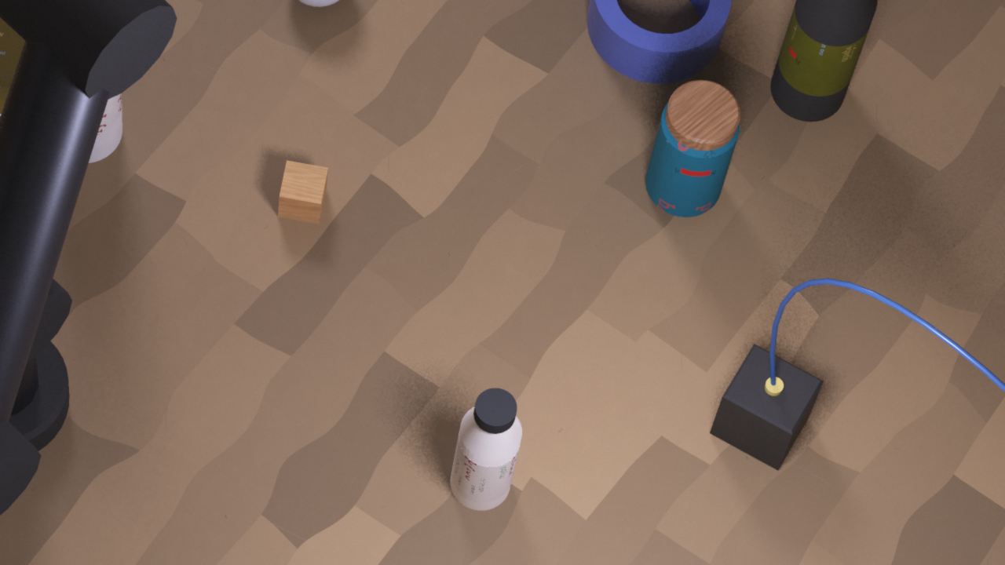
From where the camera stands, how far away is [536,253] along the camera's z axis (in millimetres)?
2553

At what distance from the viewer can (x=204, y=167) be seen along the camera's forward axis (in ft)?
8.403

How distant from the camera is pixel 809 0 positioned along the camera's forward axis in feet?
8.224

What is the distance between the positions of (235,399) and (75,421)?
0.394 feet

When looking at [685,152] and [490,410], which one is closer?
[490,410]

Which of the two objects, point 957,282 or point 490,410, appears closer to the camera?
point 490,410

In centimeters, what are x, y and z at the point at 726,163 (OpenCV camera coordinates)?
(17.1, -9.1, 252.0)

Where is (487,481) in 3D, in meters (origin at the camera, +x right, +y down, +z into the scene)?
(-0.011, 0.145, 2.402)

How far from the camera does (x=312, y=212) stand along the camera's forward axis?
8.308 feet

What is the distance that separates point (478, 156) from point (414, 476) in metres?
0.280

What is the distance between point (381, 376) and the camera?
2.492m

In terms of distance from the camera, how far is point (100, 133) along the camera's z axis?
2.520 metres

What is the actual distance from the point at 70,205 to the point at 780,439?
1.990ft

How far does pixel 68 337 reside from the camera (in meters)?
2.484

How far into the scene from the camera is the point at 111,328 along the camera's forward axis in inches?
98.05
